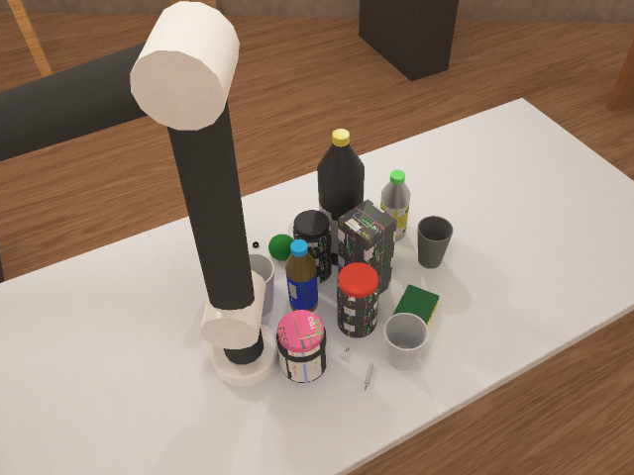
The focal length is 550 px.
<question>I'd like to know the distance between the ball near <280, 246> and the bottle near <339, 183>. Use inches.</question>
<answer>Around 8.7 inches, point to point.</answer>
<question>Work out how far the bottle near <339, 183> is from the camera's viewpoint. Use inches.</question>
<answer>39.0 inches, roughly.</answer>
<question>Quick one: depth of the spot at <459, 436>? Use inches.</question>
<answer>It's about 61.2 inches away.</answer>
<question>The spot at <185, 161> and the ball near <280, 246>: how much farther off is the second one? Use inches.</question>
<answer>Around 19.6 inches deeper.</answer>
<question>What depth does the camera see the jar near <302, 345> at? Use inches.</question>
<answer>35.5 inches from the camera.</answer>
